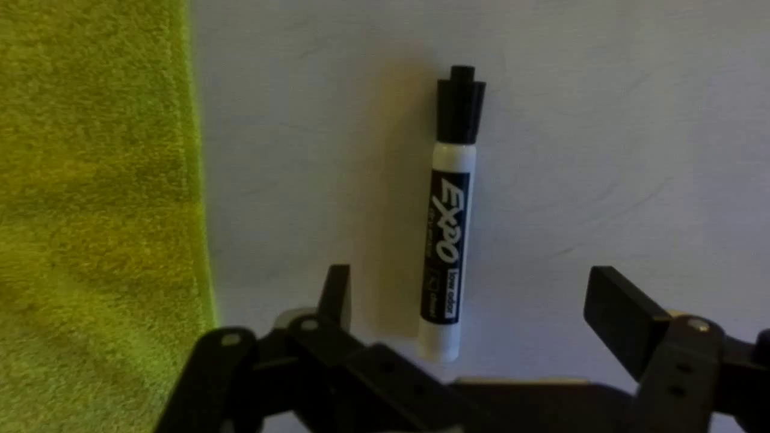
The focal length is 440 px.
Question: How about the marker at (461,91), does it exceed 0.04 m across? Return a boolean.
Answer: false

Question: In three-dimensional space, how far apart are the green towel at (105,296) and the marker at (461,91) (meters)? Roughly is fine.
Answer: 0.17 m

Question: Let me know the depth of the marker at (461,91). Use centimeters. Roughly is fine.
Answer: 17 cm

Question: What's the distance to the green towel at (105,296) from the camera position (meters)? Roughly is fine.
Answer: 0.19 m

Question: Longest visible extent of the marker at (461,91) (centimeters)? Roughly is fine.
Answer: 13 cm

